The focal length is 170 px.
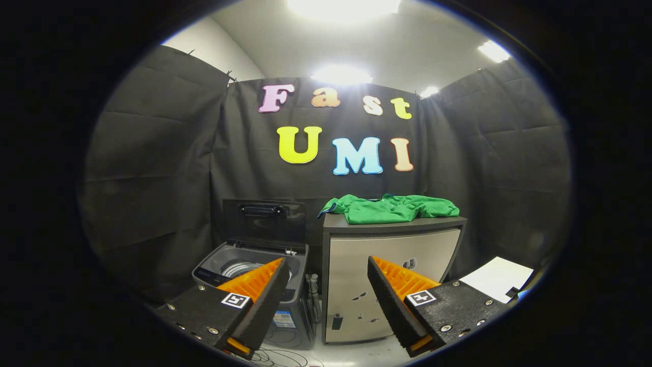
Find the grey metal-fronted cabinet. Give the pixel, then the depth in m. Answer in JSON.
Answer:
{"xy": [353, 272], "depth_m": 0.379}

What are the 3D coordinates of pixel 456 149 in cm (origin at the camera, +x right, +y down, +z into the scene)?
(96.8, -36.3, 96.9)

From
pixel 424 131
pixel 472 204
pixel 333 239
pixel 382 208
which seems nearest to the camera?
pixel 333 239

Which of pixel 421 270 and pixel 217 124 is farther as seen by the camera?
pixel 217 124

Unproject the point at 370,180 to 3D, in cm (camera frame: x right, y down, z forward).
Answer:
(29.4, -8.7, 120.2)

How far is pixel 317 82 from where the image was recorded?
1150mm

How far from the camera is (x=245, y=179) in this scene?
3.391 ft

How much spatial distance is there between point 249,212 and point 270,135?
29.34 inches

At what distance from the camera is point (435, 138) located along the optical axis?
45.43 inches

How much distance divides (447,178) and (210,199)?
5.614 ft

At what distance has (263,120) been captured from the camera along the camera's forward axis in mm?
1061

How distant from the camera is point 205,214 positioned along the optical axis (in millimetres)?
844

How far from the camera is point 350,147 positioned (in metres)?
1.200

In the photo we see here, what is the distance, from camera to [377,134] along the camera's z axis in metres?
1.215

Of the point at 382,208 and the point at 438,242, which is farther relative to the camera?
the point at 382,208

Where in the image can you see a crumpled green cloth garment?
(391, 209)

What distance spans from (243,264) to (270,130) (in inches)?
39.65

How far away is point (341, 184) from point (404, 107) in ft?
3.362

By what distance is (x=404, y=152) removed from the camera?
1221 mm

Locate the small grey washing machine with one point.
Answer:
(289, 316)
